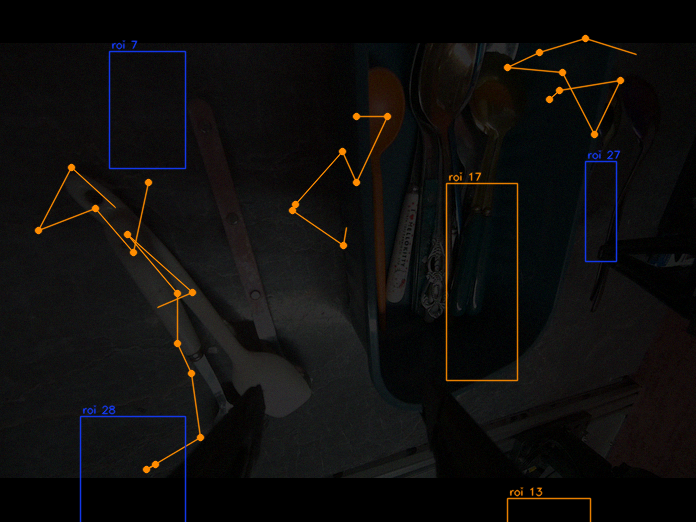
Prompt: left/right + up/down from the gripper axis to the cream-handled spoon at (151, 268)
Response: 0.102 m left / 0.025 m up

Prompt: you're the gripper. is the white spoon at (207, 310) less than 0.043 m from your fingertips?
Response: no

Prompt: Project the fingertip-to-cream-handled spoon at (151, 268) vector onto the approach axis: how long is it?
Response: about 0.051 m

